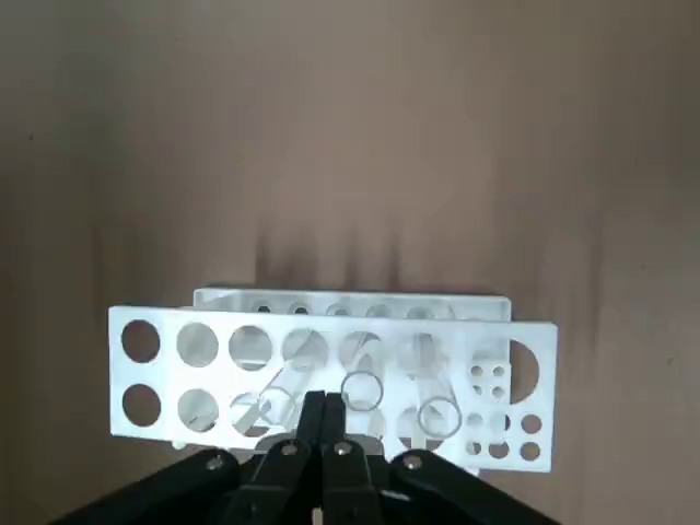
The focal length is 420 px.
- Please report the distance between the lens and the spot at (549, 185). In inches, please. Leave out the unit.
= 11
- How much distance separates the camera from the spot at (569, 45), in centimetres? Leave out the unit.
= 27
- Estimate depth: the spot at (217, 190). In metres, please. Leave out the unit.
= 0.31
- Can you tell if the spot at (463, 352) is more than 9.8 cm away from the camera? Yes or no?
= yes
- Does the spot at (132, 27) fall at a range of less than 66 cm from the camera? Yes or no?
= yes
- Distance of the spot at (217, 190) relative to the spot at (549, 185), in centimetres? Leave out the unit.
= 23
